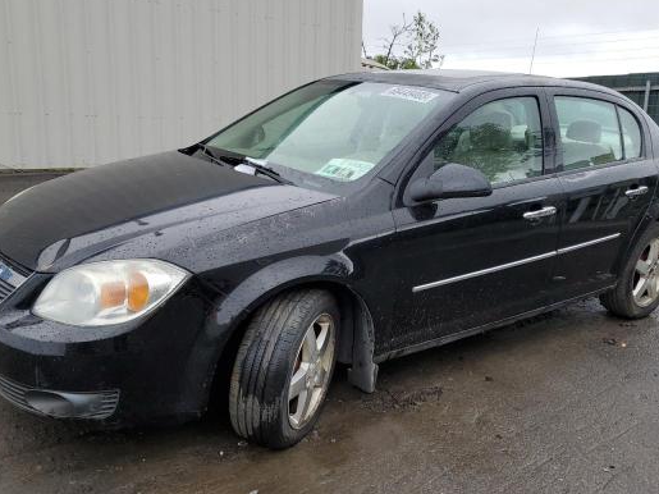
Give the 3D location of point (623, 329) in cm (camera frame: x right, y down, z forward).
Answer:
(202, 57, 472)

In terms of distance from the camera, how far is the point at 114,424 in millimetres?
2532

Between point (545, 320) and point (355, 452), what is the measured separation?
2374 mm

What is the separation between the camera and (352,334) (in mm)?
3160

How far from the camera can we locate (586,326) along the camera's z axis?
473cm

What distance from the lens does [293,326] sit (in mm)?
2730

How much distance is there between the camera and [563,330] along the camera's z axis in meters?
4.63

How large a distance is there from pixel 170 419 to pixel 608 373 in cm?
261

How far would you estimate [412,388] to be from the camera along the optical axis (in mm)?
3591

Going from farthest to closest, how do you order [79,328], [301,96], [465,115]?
[301,96], [465,115], [79,328]

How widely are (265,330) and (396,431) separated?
2.88ft

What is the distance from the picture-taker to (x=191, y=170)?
3.34 m

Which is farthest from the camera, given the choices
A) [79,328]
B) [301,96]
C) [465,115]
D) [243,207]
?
[301,96]

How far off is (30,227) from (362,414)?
66.5 inches

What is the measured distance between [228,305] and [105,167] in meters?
1.37

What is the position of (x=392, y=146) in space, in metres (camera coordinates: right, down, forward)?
(0.30, -0.48, 3.29)

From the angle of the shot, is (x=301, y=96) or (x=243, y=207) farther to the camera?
(x=301, y=96)

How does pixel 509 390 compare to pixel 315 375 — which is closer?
pixel 315 375

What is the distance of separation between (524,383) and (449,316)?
2.24 feet

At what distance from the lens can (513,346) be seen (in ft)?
14.1

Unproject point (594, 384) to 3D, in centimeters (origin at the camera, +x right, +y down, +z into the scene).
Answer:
(148, 77, 382)

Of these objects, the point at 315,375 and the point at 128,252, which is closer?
the point at 128,252

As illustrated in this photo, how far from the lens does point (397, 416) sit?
10.8 ft
